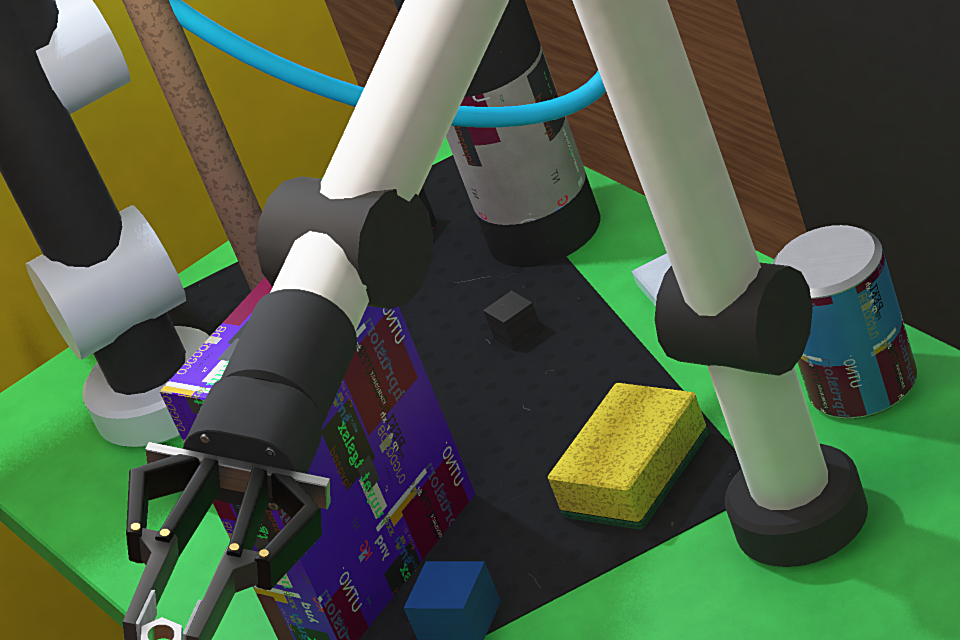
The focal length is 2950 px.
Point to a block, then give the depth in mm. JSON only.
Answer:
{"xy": [513, 320], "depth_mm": 2103}

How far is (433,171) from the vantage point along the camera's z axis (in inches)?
92.18

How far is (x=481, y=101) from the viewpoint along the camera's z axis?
2.106 m

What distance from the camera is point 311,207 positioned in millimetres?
1582

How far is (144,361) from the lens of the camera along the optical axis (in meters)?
2.141

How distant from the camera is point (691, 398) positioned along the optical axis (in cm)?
194.6

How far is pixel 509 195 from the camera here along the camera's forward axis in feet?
7.066

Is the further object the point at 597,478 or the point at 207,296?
the point at 207,296

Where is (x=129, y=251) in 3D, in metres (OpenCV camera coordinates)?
(-0.250, -0.049, 2.101)

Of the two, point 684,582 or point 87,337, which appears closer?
point 684,582

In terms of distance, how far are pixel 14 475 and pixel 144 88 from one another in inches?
17.05

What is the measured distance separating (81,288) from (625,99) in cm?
57.8

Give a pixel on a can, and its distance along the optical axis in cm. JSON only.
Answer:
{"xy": [851, 324], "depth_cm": 188.6}

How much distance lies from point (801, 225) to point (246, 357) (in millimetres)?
1858

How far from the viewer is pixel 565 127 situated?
215.9 cm

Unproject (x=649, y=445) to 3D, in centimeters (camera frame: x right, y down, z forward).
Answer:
(11.0, 8.2, 191.8)

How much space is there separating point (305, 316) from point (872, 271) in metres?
0.496

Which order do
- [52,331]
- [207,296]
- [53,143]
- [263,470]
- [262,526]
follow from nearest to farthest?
[263,470]
[262,526]
[53,143]
[207,296]
[52,331]

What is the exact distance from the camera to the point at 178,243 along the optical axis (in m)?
2.555
